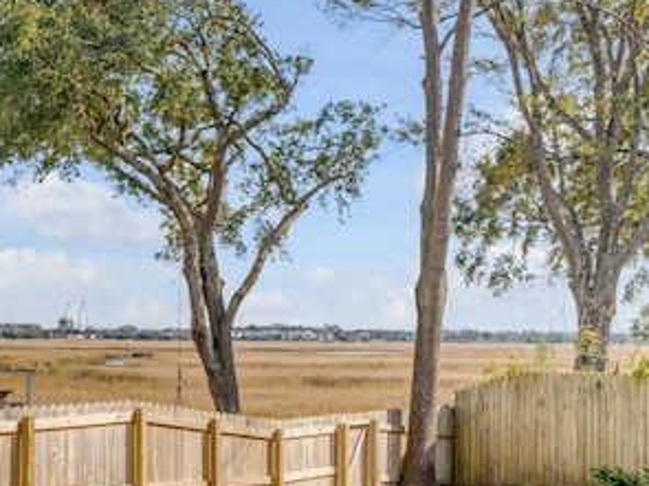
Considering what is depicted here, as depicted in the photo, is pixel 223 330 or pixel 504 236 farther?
pixel 504 236

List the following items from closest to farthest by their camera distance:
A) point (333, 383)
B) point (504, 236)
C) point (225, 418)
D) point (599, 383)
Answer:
1. point (225, 418)
2. point (599, 383)
3. point (504, 236)
4. point (333, 383)

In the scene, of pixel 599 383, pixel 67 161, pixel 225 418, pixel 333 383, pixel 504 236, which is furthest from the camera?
pixel 333 383

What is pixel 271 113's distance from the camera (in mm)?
20477

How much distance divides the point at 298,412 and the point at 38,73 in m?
12.3

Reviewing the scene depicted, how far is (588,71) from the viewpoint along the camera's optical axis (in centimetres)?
2346

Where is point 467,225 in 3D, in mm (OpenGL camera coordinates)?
(3111, 378, -24295)

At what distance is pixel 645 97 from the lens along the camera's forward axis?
2117cm

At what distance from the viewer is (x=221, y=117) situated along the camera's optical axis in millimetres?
20184

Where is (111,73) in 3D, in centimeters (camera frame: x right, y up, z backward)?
(-354, 281, -1761)

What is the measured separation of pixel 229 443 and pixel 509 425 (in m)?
5.20

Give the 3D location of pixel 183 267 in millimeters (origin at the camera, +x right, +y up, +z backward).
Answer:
(-2607, -445, -19685)

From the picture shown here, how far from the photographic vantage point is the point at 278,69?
20538 millimetres

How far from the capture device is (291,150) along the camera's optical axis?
2132cm

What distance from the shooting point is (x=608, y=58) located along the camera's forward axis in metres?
22.2

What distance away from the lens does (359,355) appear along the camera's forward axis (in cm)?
3784

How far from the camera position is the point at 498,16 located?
70.6ft

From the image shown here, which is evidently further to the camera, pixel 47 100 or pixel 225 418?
pixel 47 100

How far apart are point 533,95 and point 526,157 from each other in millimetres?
1575

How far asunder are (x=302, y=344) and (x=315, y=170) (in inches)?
656

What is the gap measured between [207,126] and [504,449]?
330 inches

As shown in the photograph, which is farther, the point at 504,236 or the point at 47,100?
the point at 504,236

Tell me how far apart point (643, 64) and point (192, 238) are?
9.51 meters
